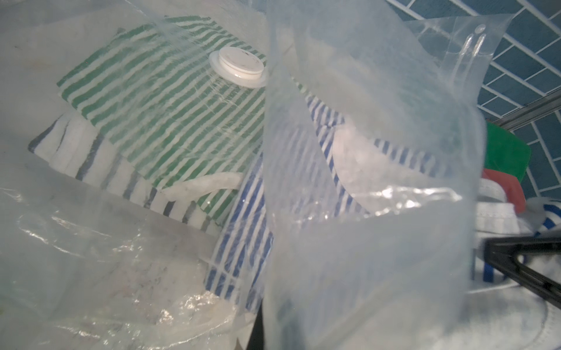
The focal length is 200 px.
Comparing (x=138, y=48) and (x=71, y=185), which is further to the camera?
(x=138, y=48)

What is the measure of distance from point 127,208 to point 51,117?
0.369ft

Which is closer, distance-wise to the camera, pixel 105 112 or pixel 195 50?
pixel 105 112

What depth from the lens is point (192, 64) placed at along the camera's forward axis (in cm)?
24.3

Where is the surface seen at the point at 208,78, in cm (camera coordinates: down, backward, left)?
(-11.7, -24.3, 8.6)

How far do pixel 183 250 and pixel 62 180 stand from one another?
0.122m

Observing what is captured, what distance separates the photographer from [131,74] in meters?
0.216

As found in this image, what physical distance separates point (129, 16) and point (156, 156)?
0.187m

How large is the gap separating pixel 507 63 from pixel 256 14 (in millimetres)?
528

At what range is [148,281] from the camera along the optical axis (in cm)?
17.6

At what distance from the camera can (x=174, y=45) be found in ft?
0.811

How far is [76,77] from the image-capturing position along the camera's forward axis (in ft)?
0.664

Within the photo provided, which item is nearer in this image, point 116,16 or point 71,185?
point 71,185

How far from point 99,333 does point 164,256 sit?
66 millimetres

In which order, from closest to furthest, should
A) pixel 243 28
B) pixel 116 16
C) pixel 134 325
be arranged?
pixel 134 325, pixel 116 16, pixel 243 28

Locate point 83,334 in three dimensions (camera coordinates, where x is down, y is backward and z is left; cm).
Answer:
(11.6, -15.4, 15.3)

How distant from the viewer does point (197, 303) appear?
18.3 cm

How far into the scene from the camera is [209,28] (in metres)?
0.280

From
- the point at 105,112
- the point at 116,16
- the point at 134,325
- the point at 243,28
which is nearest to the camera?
the point at 134,325

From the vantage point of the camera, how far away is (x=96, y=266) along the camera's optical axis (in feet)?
0.552

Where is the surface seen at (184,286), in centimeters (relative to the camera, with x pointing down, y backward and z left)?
(9.5, -18.4, 8.7)

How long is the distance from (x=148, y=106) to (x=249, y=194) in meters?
0.142

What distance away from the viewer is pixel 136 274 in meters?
0.175
